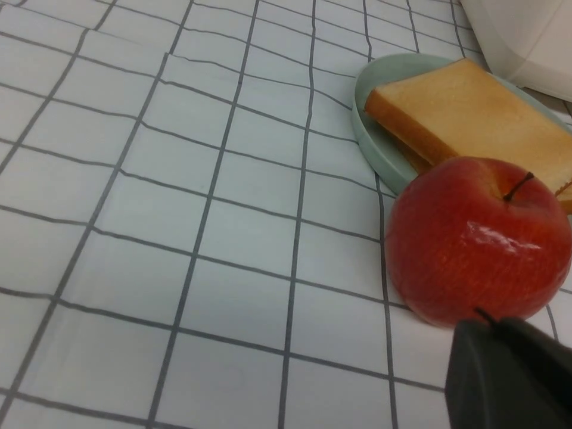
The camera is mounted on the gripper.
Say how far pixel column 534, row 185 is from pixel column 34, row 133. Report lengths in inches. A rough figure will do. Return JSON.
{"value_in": 9}

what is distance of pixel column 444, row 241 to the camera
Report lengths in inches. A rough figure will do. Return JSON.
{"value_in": 9}

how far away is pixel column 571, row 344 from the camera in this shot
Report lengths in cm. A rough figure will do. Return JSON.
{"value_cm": 28}

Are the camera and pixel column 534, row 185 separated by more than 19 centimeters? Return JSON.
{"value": true}

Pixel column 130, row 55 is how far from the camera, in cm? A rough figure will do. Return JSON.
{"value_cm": 34}

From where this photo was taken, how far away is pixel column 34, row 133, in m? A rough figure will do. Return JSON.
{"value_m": 0.27}

